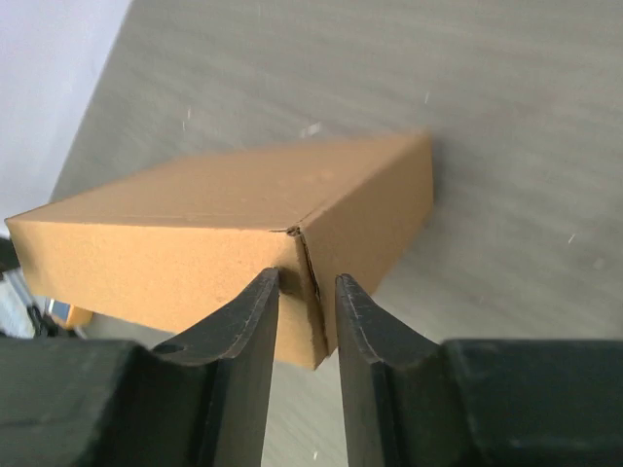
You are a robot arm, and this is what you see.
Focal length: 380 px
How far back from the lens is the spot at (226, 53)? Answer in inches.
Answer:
17.7in.
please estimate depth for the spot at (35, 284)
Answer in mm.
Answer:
279mm.
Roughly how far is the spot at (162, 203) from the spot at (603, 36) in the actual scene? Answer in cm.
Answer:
30.8cm.
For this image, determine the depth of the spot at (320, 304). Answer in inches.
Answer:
5.8in.
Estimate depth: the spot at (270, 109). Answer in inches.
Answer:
15.8in.
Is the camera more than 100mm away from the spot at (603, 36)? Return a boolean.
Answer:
True
